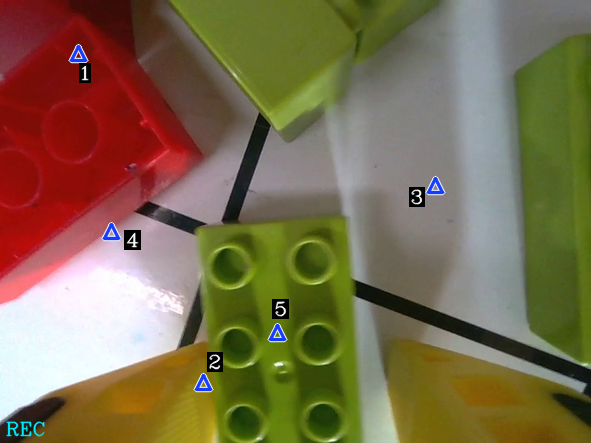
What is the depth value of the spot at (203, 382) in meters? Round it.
Roughly 0.08 m
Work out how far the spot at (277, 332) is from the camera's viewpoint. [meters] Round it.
Roughly 0.08 m
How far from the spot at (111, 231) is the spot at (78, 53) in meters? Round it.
Roughly 0.04 m
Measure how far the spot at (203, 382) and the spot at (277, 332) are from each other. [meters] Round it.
Roughly 0.02 m
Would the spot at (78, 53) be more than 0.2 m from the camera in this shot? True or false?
False
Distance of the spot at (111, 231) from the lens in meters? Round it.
Roughly 0.10 m
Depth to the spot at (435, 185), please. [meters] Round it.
Roughly 0.09 m
